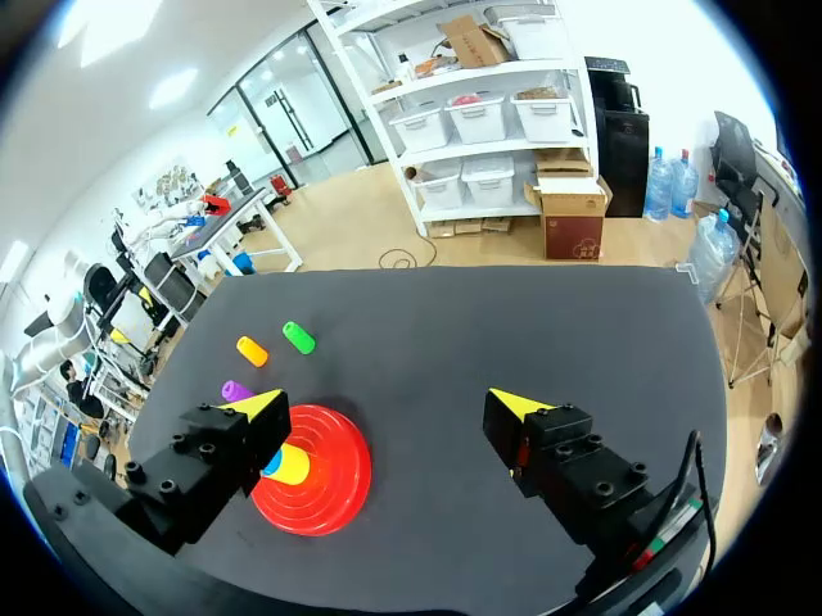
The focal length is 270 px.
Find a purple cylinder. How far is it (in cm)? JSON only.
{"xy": [235, 392], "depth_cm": 34.2}
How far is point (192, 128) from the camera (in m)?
2.95
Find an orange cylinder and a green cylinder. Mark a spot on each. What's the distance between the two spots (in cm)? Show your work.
Orange cylinder: pixel (249, 349), depth ≈ 41.8 cm
Green cylinder: pixel (298, 336), depth ≈ 40.0 cm
Gap across the image ≈ 10.7 cm
Depth gap = 41.8 - 40.0 = 1.8 cm
Distance = √(gap across the image² + depth gap²) = √(10.7² + 1.8²) = 10.9 cm
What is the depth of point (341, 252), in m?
2.14
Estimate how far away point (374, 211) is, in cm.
242.5
